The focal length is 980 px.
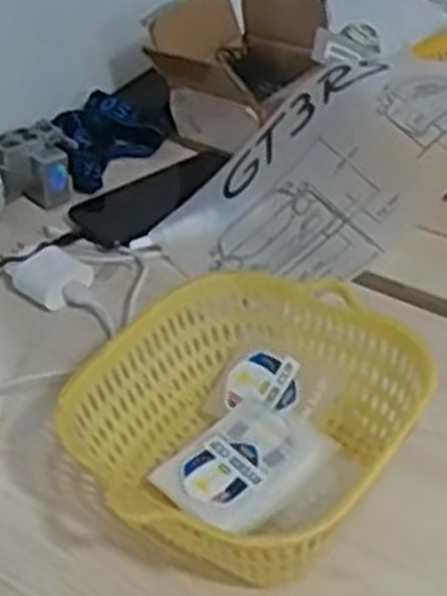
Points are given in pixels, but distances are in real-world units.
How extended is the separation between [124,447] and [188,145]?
1.221 feet

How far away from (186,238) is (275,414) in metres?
0.21

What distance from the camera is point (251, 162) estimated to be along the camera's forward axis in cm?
73.3

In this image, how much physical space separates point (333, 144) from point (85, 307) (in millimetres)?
213

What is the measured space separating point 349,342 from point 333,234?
0.478ft

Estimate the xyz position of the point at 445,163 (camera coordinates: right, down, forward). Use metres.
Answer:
(0.152, -0.093, 0.676)

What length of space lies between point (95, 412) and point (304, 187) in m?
0.26

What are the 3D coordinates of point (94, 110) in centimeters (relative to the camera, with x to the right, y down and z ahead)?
(-11.4, -16.5, 84.8)

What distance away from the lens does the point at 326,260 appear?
67.9 centimetres

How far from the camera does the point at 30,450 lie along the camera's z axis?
583mm

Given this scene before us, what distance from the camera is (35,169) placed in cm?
78.4

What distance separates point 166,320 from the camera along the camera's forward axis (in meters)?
0.57

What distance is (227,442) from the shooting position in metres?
0.55

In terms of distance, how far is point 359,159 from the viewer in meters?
0.70

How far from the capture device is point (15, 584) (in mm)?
510

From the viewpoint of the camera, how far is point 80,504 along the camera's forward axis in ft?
1.79

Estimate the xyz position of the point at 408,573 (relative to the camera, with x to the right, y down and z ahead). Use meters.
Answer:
(0.090, 0.133, 0.502)
